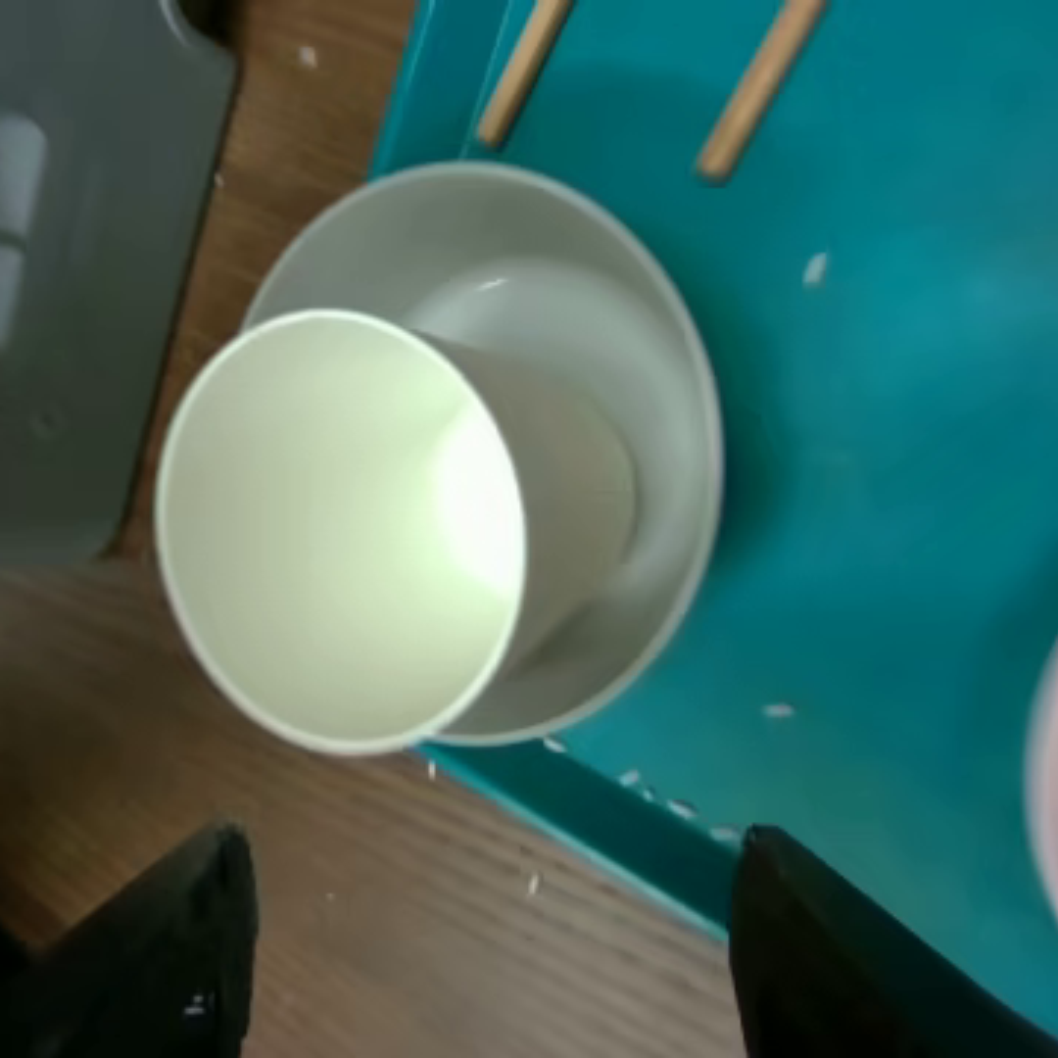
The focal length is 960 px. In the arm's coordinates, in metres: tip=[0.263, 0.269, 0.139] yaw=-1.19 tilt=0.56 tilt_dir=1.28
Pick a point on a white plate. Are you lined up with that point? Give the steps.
White plate: pixel (468, 251)
Spot straight below the gripper: (758, 629)
Error right in the image: about -0.063 m
Error up in the image: about 0.087 m
Image right, in the arm's axes = (cos(yaw), sin(yaw)) = (cos(-1.19), sin(-1.19)) = (0.372, -0.928)
Image up, in the arm's axes = (-sin(yaw), cos(yaw)) = (0.928, 0.372)
Move = error right * image right + error up * image up = -0.063 * (0.372, -0.928) + 0.087 * (0.928, 0.372) = (0.057, 0.091) m
New position = tip + move = (0.263, 0.269) + (0.057, 0.091) = (0.320, 0.360) m
Length of the move = sqrt(0.057^2 + 0.091^2) = 0.107 m
Lined up (within 0.02 m)? 0.107 >= 0.02, so no
